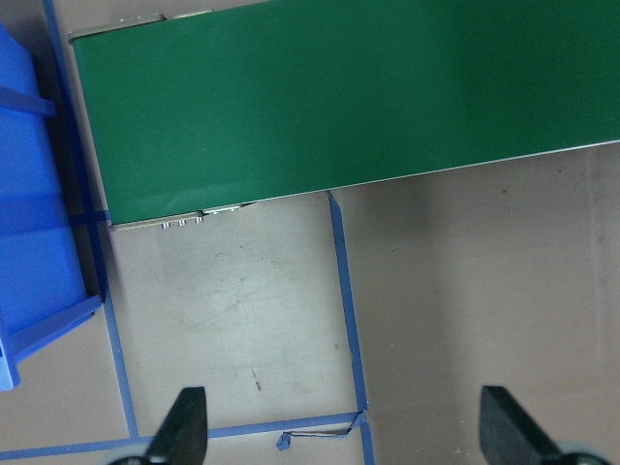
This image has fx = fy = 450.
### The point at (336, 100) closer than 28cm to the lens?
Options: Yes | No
No

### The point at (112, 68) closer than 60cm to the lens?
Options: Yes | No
Yes

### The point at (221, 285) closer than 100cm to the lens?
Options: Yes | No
Yes

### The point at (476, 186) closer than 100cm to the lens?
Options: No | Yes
Yes

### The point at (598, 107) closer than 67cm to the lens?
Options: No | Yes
Yes

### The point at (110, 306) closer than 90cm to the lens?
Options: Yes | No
Yes

